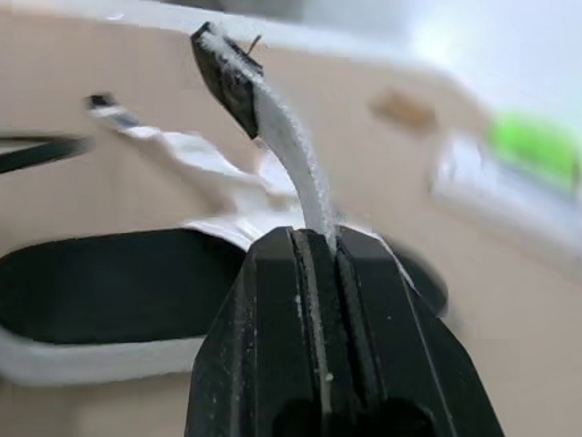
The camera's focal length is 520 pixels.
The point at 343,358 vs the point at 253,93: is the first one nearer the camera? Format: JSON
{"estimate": true}
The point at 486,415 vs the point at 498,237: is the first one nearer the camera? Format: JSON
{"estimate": true}
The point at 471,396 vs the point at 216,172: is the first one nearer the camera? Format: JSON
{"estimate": true}
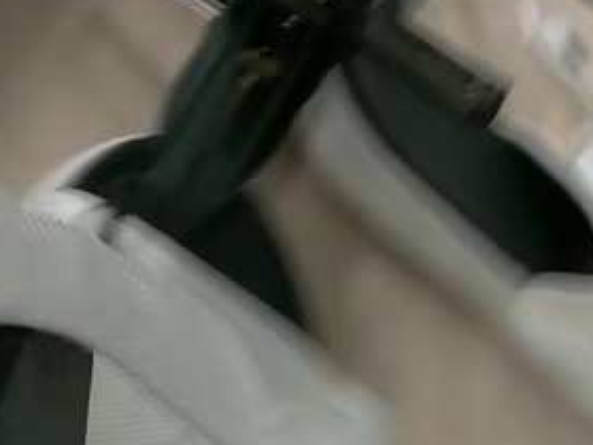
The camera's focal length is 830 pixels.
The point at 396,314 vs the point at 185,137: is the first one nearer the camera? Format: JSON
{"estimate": false}
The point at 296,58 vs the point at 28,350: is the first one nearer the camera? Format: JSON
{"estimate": false}
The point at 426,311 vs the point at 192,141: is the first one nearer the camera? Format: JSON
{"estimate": false}
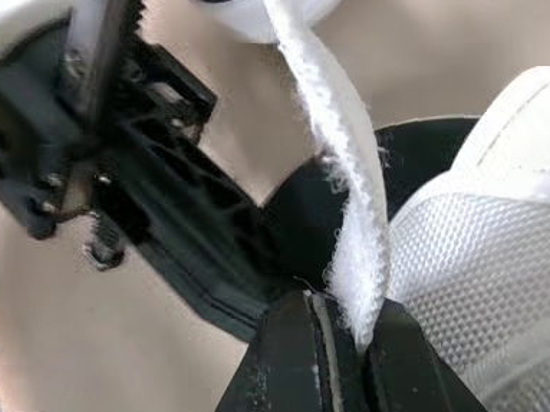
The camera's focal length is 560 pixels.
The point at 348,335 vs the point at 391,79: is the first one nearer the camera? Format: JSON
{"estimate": true}
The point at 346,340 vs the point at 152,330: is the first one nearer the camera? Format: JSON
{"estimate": true}
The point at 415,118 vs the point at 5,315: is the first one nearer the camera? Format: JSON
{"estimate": true}
